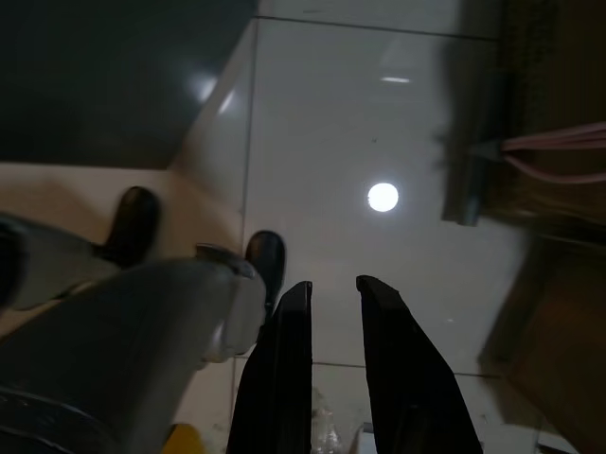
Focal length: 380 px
depth of the surface at (535,180) (m) = 0.464
camera proximity the surface at (416,407) vs the surface at (434,200) = surface at (416,407)
camera-to-surface at (233,216) distance (m) = 0.672
